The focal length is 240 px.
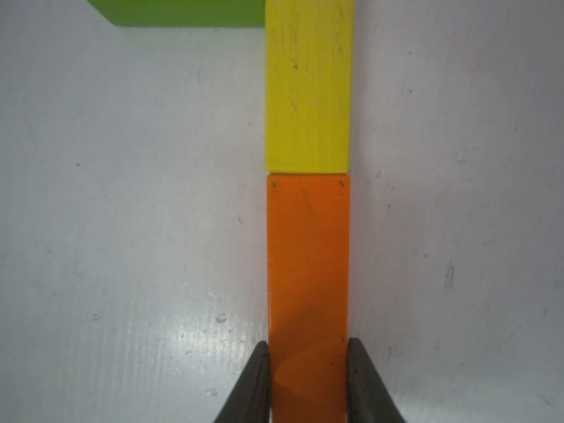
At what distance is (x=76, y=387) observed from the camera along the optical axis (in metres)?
0.101

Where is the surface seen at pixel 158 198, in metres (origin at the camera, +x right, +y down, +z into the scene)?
(-0.049, -0.005, 0.095)

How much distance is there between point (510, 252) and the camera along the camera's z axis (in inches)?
3.44

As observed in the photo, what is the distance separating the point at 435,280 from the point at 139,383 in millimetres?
127

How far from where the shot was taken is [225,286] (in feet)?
0.310

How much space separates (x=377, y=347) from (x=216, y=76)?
11.6 cm

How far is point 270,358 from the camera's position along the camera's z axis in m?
0.079

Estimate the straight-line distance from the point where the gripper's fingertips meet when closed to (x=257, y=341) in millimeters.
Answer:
18

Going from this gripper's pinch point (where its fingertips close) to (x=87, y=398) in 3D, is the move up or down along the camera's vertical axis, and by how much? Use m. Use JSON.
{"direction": "down", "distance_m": 0.021}

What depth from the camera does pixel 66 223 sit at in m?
0.098

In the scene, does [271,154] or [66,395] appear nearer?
[271,154]

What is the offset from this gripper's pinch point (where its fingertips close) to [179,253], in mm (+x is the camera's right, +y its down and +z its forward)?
(-48, -38, 2)

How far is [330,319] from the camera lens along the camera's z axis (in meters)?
0.079

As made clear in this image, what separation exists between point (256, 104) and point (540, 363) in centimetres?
14.5

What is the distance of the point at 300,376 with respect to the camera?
79 mm

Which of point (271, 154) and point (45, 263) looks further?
point (45, 263)

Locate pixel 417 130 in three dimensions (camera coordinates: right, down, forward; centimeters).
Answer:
(5.1, -2.8, 8.8)

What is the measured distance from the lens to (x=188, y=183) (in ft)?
0.307

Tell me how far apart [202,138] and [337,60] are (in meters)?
0.054

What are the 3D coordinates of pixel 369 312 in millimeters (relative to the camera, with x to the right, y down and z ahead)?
(35, 37, 91)

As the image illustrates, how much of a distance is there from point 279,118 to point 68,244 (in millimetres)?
98

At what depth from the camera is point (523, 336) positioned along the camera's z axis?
0.088 m

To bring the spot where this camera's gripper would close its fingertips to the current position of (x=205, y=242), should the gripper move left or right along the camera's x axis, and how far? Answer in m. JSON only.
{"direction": "left", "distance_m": 0.038}

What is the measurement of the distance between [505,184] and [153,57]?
14.0 cm
